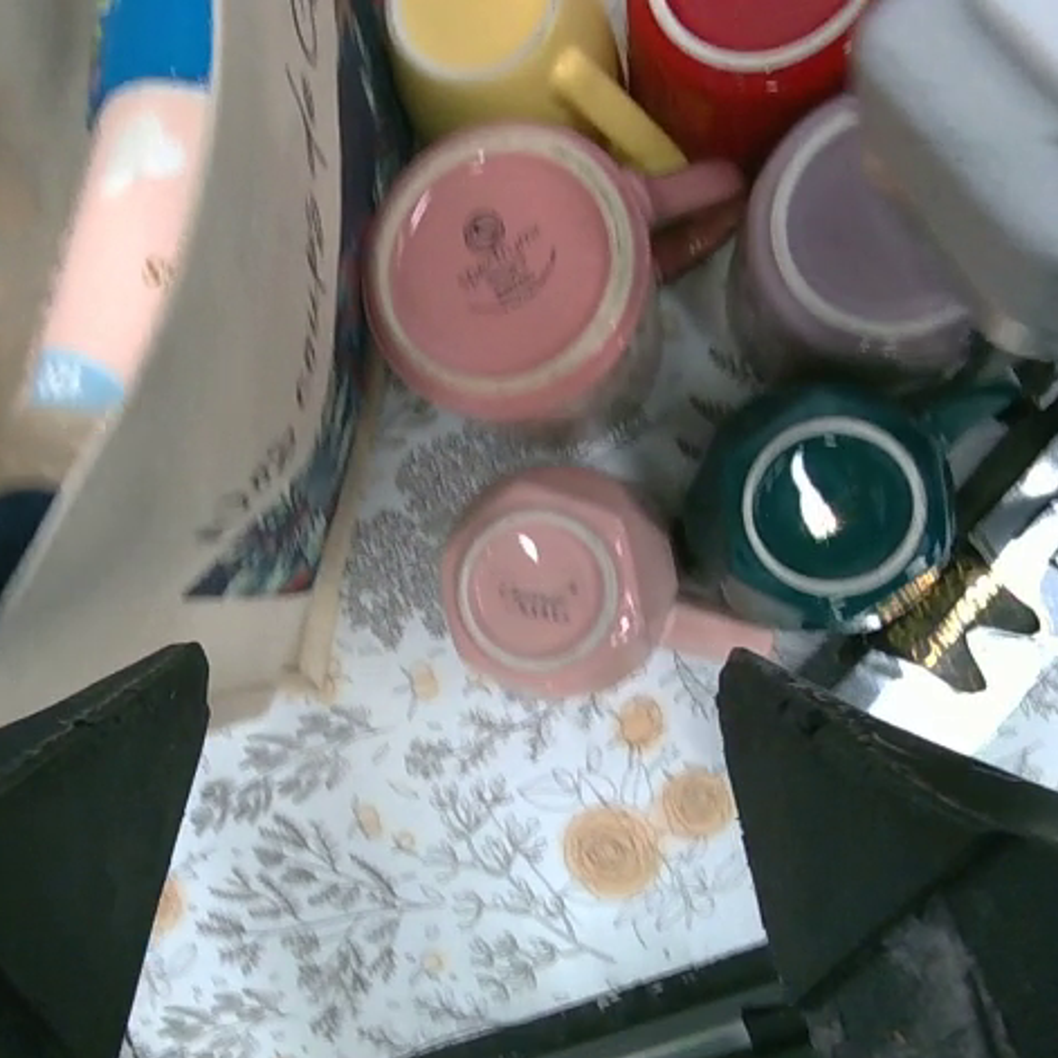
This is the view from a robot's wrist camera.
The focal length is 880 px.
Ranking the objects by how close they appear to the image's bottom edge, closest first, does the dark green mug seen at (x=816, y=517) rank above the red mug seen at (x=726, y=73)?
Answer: Yes.
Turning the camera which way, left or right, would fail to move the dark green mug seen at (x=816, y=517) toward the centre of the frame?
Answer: Left.
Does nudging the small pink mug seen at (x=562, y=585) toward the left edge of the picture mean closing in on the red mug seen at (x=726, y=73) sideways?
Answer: No.
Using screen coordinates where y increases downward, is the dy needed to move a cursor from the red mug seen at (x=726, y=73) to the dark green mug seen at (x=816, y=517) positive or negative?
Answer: Positive.
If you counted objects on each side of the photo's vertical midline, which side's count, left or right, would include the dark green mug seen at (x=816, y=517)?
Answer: Right.
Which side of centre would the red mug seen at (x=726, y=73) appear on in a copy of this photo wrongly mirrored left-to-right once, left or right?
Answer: Left.
